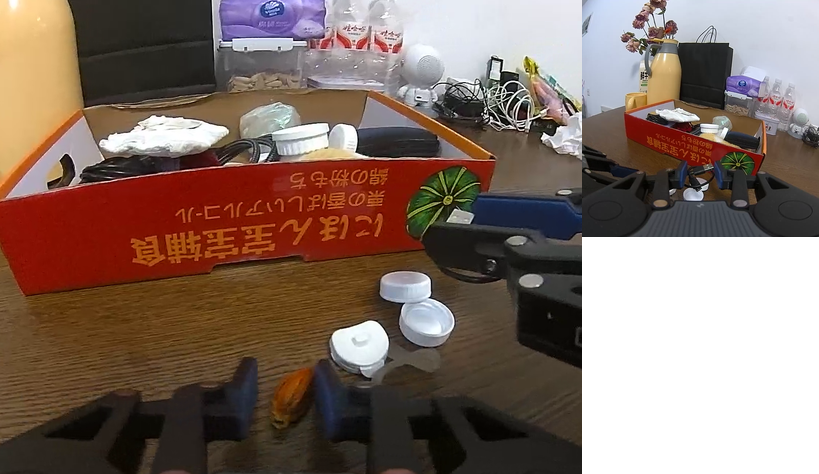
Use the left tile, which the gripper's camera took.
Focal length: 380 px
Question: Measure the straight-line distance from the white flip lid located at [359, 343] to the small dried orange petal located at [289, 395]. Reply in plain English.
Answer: As the crow flies, the white flip lid located at [359, 343] to the small dried orange petal located at [289, 395] is 43 millimeters.

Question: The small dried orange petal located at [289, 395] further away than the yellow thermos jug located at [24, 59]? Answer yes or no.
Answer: no

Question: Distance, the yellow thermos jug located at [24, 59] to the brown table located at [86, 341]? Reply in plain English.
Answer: The yellow thermos jug located at [24, 59] and the brown table located at [86, 341] are 314 millimeters apart.

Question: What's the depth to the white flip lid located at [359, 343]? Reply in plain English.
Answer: Seen from the camera, the white flip lid located at [359, 343] lies at a depth of 173 millimeters.

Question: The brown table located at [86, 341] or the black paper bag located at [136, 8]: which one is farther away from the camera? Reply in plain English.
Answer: Seen from the camera, of the brown table located at [86, 341] and the black paper bag located at [136, 8] the further one is the black paper bag.

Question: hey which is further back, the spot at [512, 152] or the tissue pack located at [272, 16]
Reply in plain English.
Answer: Of the spot at [512, 152] and the tissue pack located at [272, 16], the more remote from the camera is the spot at [512, 152].

